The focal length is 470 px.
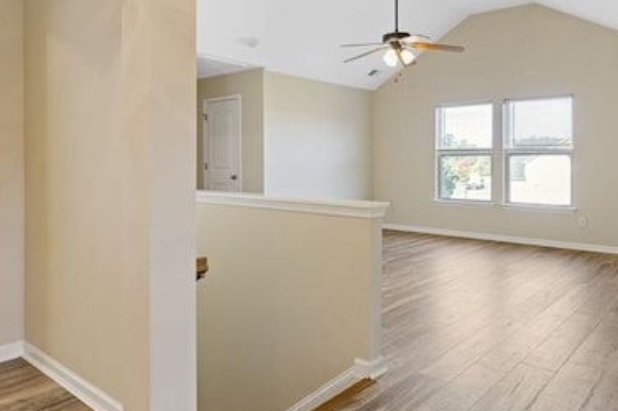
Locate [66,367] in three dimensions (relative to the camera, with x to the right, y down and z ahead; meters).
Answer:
(-1.28, 0.84, 2.49)

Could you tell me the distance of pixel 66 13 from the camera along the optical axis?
2.37 metres

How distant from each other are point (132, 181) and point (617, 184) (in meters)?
6.36

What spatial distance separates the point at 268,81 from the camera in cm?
654

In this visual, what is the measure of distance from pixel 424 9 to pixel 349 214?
4.66 m

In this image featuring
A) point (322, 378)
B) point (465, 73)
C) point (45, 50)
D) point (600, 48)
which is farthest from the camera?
point (465, 73)

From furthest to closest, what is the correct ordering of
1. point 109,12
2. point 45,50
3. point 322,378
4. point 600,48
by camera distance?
point 600,48, point 322,378, point 45,50, point 109,12

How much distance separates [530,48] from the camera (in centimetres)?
663

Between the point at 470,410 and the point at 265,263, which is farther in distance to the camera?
the point at 265,263

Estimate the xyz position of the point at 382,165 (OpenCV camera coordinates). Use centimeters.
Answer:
(129, -75, 839)

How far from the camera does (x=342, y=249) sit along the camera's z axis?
300cm

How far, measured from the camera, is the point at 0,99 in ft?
8.70

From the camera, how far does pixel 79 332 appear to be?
2402 mm

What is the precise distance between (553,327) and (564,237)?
361 cm

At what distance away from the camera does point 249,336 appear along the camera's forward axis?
3.81 metres

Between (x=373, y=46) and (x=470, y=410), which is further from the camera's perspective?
(x=373, y=46)

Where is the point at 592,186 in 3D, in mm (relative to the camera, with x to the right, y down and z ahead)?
(3738, -276, 6367)

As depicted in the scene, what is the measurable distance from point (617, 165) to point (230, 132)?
5.20 meters

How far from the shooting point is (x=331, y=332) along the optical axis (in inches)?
122

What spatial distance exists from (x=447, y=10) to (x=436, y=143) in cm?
207

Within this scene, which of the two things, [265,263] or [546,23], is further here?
[546,23]

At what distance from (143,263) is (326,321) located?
1599 mm

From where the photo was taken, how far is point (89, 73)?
2245 mm
